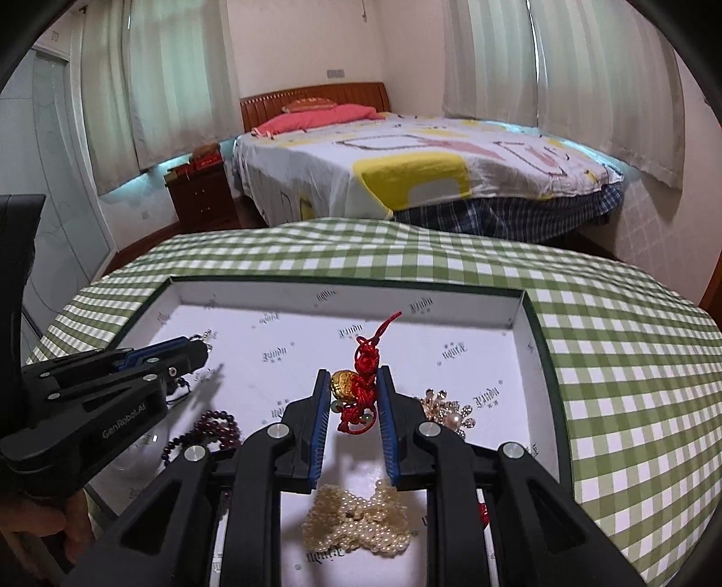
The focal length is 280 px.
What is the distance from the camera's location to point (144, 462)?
0.127m

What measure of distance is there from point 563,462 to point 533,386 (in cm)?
5.8

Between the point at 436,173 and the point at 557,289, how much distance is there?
284 mm

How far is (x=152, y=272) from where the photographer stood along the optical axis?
33.7 centimetres

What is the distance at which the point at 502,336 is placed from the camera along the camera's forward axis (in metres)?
0.183

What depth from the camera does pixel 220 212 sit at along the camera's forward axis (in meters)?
1.809

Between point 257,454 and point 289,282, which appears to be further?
point 289,282

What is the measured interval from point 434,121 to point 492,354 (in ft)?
5.329

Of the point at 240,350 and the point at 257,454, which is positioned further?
the point at 240,350

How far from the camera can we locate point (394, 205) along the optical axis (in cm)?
39.9

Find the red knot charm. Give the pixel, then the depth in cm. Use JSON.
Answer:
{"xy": [361, 384], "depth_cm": 11.6}

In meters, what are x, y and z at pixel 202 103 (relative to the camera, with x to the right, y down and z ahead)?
(-1.156, -1.603, 1.455)

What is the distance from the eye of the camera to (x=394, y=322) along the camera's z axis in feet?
0.681

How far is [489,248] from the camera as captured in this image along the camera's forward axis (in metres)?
0.315

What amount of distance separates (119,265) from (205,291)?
89.45 inches

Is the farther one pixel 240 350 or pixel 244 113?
pixel 244 113

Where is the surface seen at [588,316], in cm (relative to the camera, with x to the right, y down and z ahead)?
(21.8, 0.6, 18.4)

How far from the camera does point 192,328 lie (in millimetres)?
228
